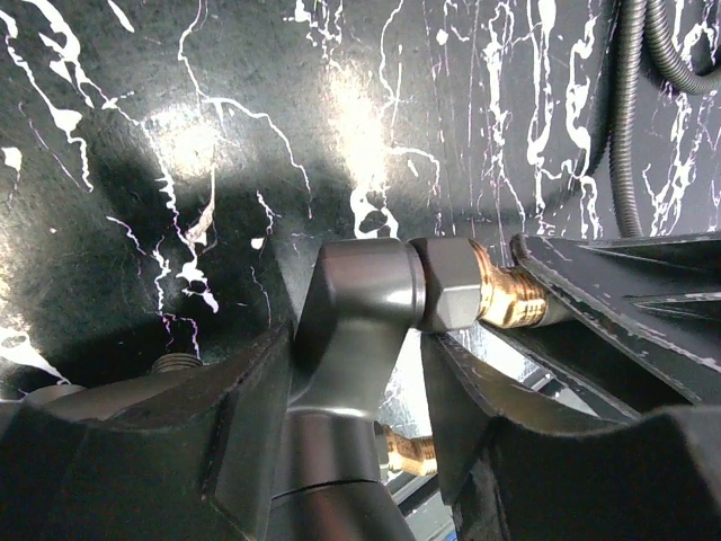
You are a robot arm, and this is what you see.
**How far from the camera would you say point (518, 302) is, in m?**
The camera is 0.131 m from point (518, 302).

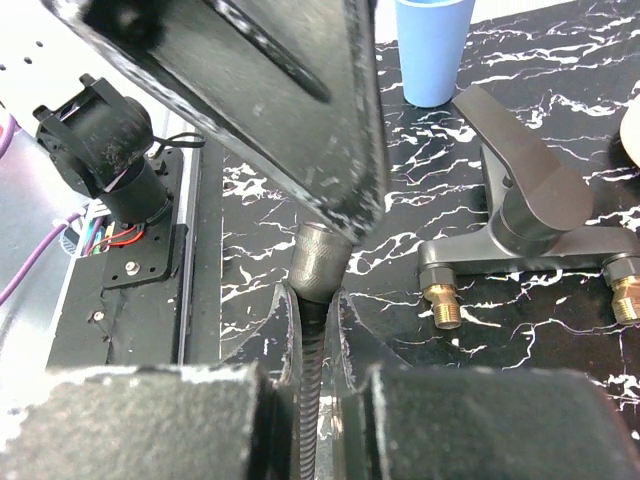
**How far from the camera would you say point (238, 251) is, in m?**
The camera is 0.399 m from point (238, 251).

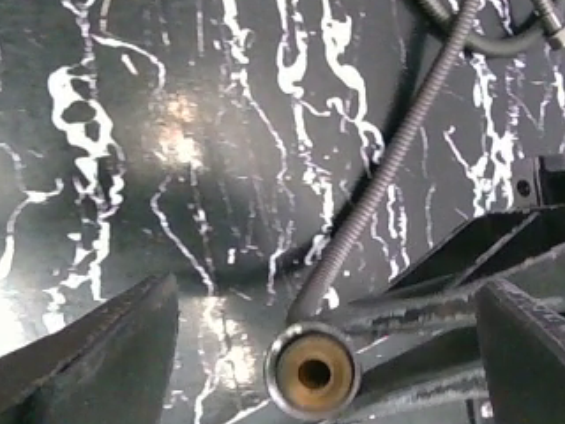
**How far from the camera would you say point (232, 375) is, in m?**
The camera is 0.387 m from point (232, 375).

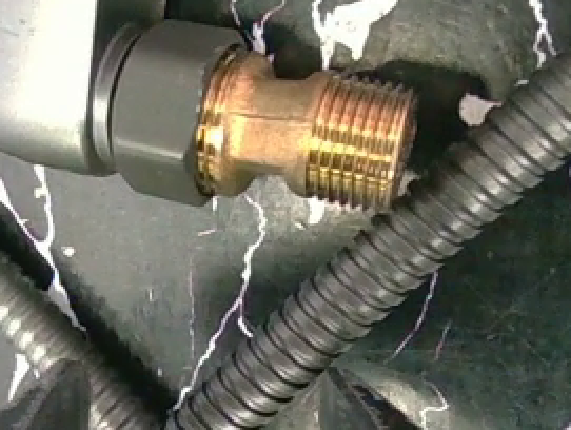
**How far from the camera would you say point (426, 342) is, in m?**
The camera is 0.155 m from point (426, 342).

